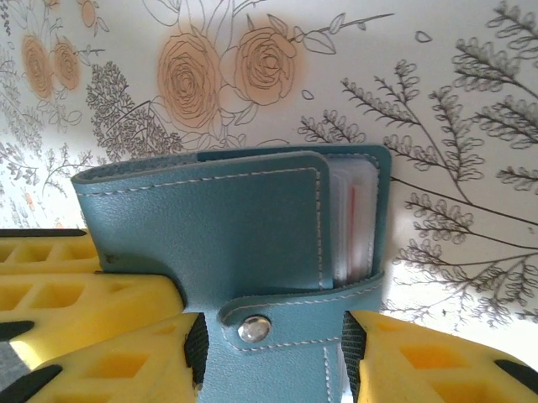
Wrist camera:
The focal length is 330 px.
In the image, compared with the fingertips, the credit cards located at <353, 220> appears higher.
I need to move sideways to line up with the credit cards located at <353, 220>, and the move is 22 mm right.
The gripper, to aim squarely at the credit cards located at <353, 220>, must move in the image up.
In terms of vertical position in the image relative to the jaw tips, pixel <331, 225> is further up.
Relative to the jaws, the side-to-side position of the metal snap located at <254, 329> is 6 mm left.
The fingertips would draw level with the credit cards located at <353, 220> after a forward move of 13 mm.
